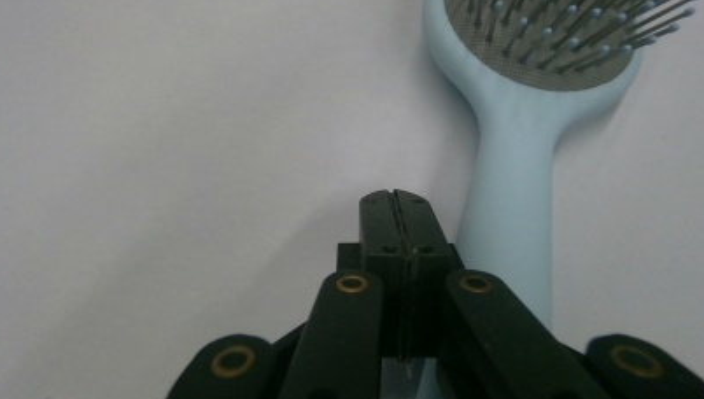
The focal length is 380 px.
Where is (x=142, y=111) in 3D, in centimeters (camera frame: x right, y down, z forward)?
(-7.3, -3.1, 13.2)

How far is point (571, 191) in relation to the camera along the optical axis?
11.9 cm

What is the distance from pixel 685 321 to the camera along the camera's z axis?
0.338 ft

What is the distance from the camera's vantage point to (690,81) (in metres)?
0.130

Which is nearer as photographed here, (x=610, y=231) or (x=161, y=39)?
(x=610, y=231)

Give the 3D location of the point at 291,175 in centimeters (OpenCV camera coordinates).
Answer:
(-1.9, -0.8, 12.1)

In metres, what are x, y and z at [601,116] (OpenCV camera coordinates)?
(0.084, -0.028, 0.126)

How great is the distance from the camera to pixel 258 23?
14.5cm

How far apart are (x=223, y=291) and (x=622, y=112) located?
14.0cm

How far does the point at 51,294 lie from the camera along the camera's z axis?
109 millimetres

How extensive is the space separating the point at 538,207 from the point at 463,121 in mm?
44

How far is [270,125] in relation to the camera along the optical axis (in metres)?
0.128

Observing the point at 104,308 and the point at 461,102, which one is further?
the point at 461,102

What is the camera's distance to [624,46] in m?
0.115

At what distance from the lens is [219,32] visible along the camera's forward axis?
0.144 metres

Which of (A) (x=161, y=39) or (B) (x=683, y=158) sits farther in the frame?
(A) (x=161, y=39)

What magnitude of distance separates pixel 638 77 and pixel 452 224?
0.296 ft

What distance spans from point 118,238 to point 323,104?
0.077m

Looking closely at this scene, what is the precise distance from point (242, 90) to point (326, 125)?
3.3cm

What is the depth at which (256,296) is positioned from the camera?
108 mm

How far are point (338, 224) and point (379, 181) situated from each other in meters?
0.019
